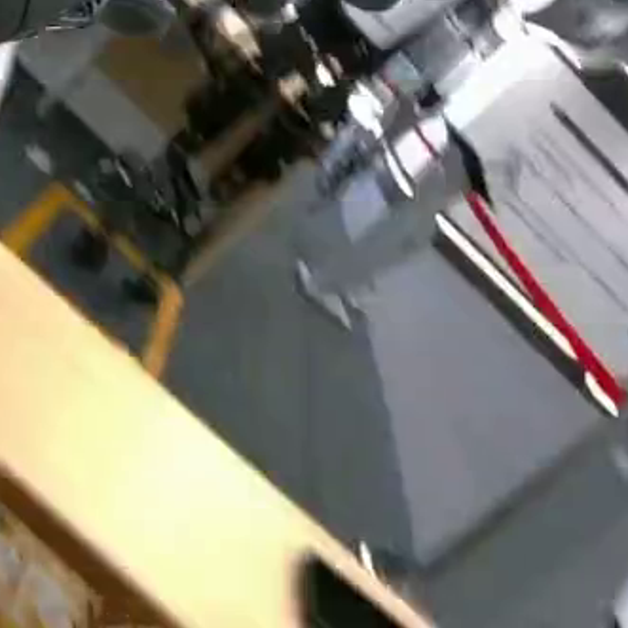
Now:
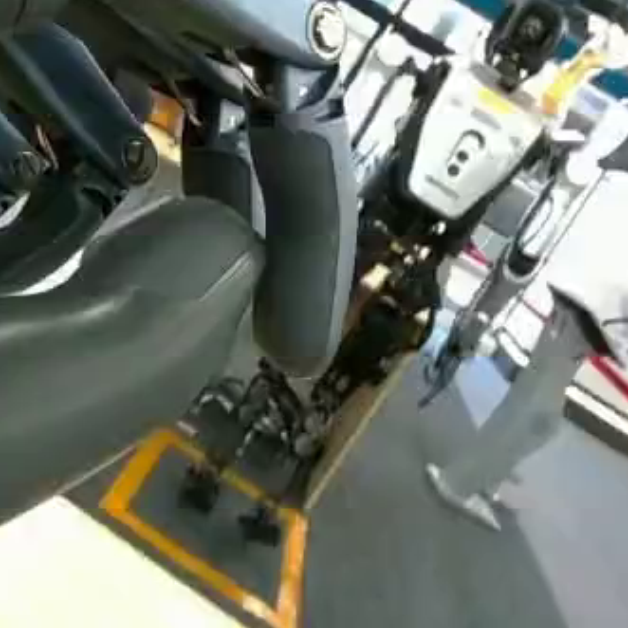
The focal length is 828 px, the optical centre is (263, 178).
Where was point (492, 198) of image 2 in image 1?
[419, 34]
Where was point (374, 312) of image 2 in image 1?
[286, 119]
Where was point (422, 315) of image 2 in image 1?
[326, 129]
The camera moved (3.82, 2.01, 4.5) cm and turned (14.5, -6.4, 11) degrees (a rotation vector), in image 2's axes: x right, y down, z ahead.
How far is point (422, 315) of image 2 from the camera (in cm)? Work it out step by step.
Same point in image 1: (326, 129)
Lens distortion: small
Corrected for the turn = (326, 129) rotated by (-14.5, 6.4, -11) degrees = (431, 320)
Disparity in x = 431 − 422 = 9 px, too small to triangulate
Depth by eye ≈ 217.6 cm
